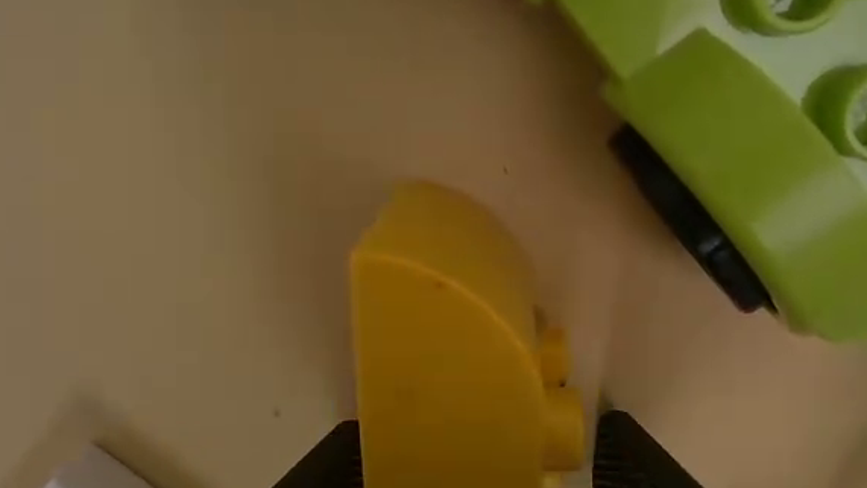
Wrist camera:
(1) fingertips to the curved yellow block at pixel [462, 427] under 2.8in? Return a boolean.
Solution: True
